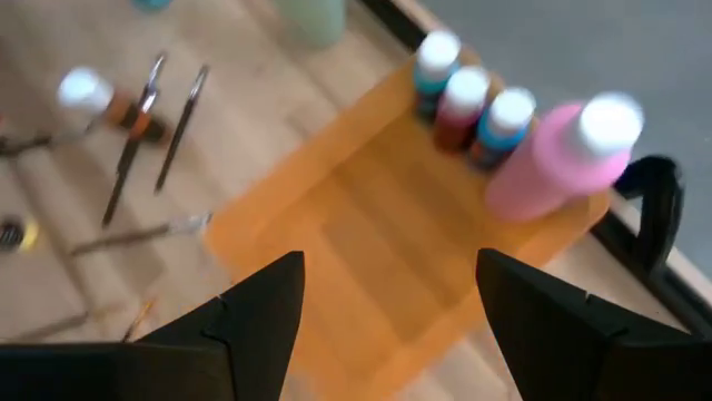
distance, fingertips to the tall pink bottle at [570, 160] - 12.7 cm.
